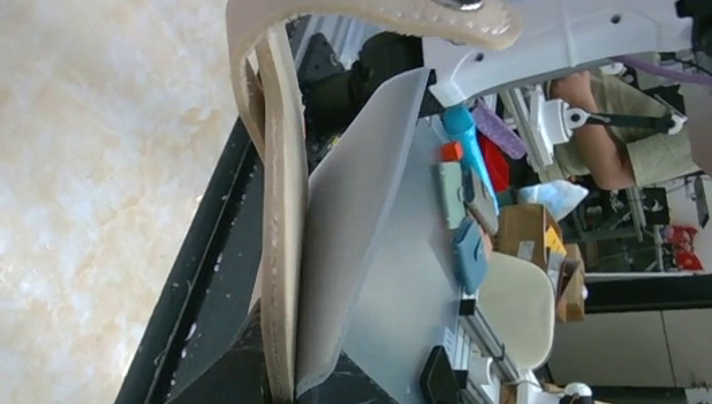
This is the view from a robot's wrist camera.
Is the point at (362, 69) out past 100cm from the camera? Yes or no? No.
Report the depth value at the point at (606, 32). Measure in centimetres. 46.6cm.
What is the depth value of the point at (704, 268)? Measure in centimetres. 479.4cm.
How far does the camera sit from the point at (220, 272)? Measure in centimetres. 46.7cm.
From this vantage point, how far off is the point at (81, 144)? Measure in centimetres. 37.0cm.
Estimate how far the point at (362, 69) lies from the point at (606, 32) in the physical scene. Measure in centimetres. 21.0cm.
